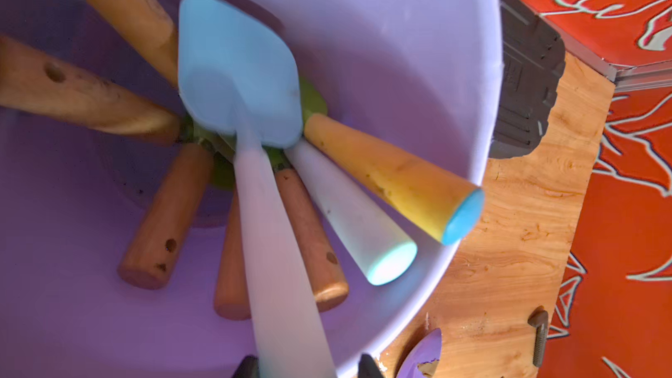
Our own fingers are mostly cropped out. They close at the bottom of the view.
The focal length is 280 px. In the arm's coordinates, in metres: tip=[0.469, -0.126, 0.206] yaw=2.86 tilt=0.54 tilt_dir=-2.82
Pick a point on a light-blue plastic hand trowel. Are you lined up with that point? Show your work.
Light-blue plastic hand trowel: pixel (236, 73)
Going straight down, the gripper lands at: (214, 238)
Gap right in the picture ≈ -0.006 m (as if seen from straight overhead; perspective puts the point's pixel right of the landing spot)
Gap up in the picture ≈ 0.102 m
Picture right, in the arm's axes = (cos(yaw), sin(yaw)) = (cos(2.86), sin(2.86)) = (-0.961, 0.278)
Picture up, in the arm's axes = (-sin(yaw), cos(yaw)) = (-0.278, -0.961)
Move = gap right × picture right + gap up × picture up = -0.006 × (-0.961, 0.278) + 0.102 × (-0.278, -0.961) = (-0.023, -0.100) m
Target = tip + move = (0.469, -0.126) + (-0.023, -0.100) = (0.446, -0.226) m
Distance to move = √((-0.023)² + (-0.100)²) = 0.103 m
Lined up (within 0.02 m)? 0.103 ≥ 0.02, so no
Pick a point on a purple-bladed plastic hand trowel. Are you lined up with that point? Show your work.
Purple-bladed plastic hand trowel: pixel (417, 369)
Going straight down, the gripper lands at: (214, 238)
Gap right in the picture ≈ 0.273 m
Gap up in the picture ≈ -0.217 m
Picture right, in the arm's axes = (cos(yaw), sin(yaw)) = (cos(2.86), sin(2.86)) = (-0.961, 0.278)
Picture up, in the arm's axes = (-sin(yaw), cos(yaw)) = (-0.278, -0.961)
Move = gap right × picture right + gap up × picture up = 0.273 × (-0.961, 0.278) + (-0.217) × (-0.278, -0.961) = (-0.202, 0.284) m
Target = tip + move = (0.469, -0.126) + (-0.202, 0.284) = (0.267, 0.158) m
Distance to move = √((-0.202)² + 0.284²) = 0.349 m
Lined up (within 0.02 m)? 0.349 ≥ 0.02, so no
